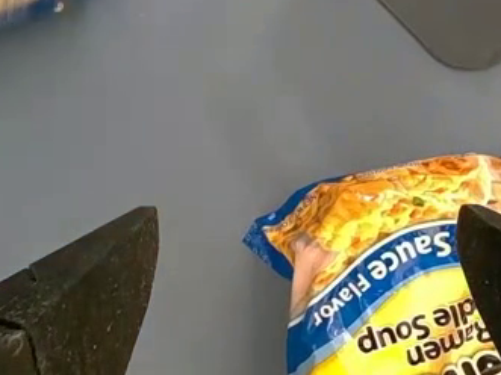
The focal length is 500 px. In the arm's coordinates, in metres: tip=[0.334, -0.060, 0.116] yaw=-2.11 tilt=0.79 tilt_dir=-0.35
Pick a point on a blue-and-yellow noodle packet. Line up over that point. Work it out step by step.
Blue-and-yellow noodle packet: at (391, 354)
Spot straight below the gripper: (342, 287)
Offset right in the picture ≈ 0.015 m
Offset up in the picture ≈ -0.023 m
Picture right, in the arm's axes = (cos(yaw), sin(yaw)) = (cos(-2.11), sin(-2.11)) = (-0.513, -0.858)
Picture up, in the arm's axes = (-sin(yaw), cos(yaw)) = (0.858, -0.513)
Move = offset right · picture right + offset up · picture up = 0.015 · (-0.513, -0.858) + (-0.023) · (0.858, -0.513) = (-0.027, -0.001) m
New position = tip + move = (0.334, -0.060) + (-0.027, -0.001) = (0.307, -0.061) m
Distance to move = √((-0.027)² + (-0.001)²) = 0.027 m
Lined up before moving (within 0.02 m)? 0.027 ≥ 0.02, so no
